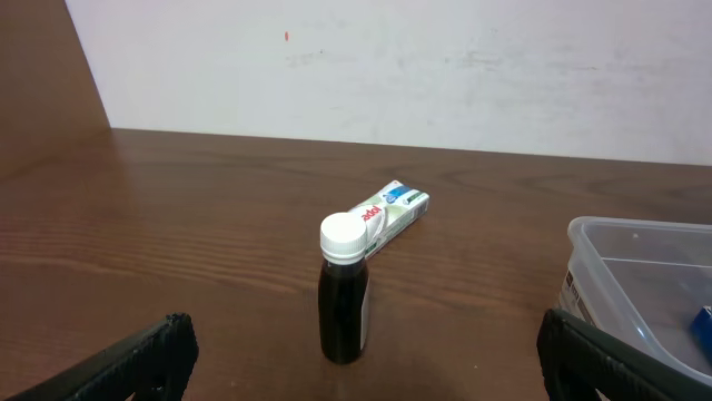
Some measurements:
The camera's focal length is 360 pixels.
1. Express the location of the dark bottle relative to the camera as a 3D vector in cm, with the axes being x right, y down, z forward.
(-0.8, 4.6, 23.4)
